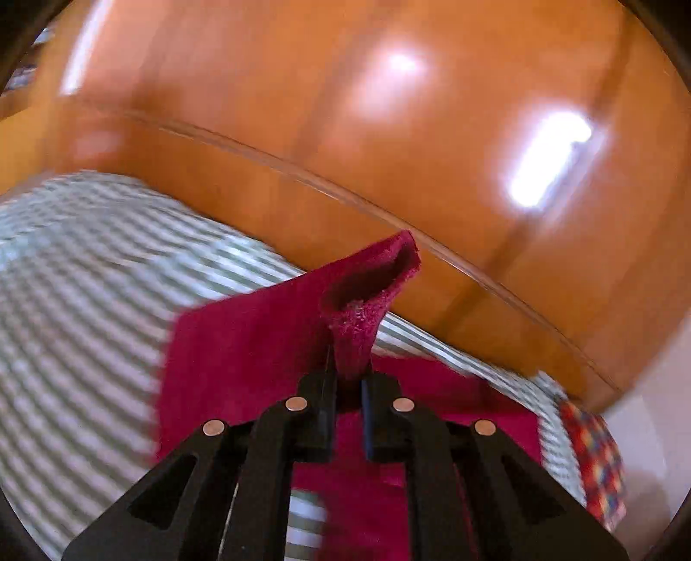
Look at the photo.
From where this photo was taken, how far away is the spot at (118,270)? 0.243 m or so.
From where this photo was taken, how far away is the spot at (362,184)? 0.391 m or so.
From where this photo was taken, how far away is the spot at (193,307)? 0.276 m or so.
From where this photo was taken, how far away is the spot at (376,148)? 0.354 m or so.
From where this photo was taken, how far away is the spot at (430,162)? 0.356 m or so.
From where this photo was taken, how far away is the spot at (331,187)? 0.399 m or so.
